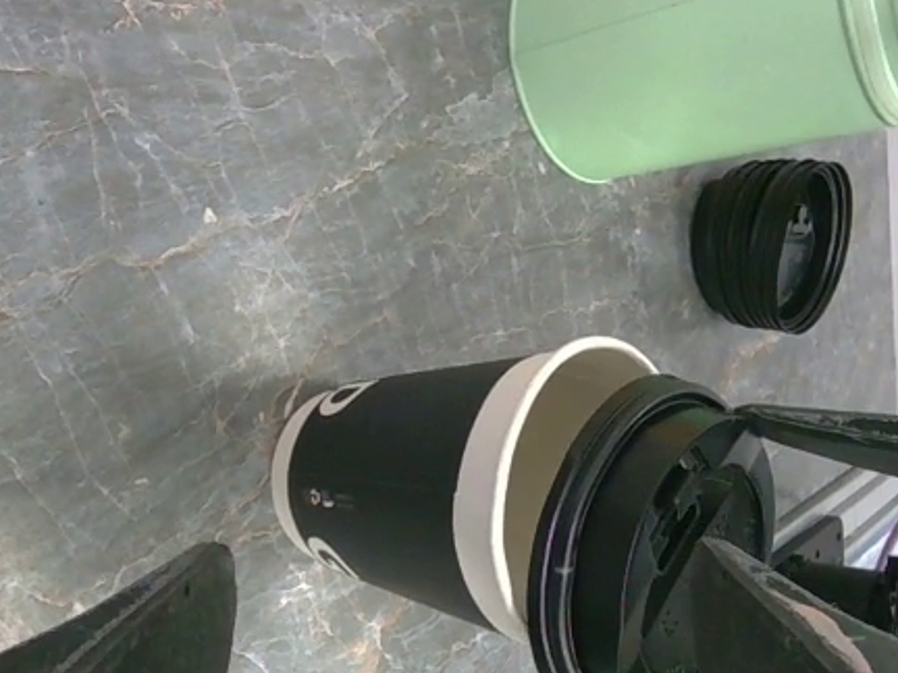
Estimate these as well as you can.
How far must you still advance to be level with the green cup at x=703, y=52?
9.1 inches
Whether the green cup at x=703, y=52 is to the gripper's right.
yes
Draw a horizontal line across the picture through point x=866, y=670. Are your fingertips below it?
no
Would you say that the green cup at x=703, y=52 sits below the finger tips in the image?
no
